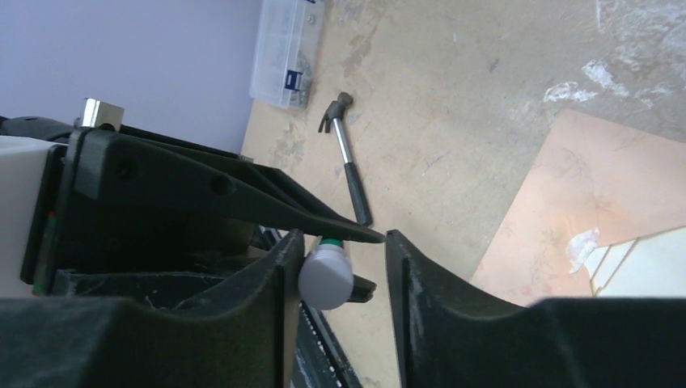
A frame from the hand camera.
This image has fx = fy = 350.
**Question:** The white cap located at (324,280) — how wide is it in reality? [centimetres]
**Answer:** 2.3 cm

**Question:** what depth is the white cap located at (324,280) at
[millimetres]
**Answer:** 129 mm

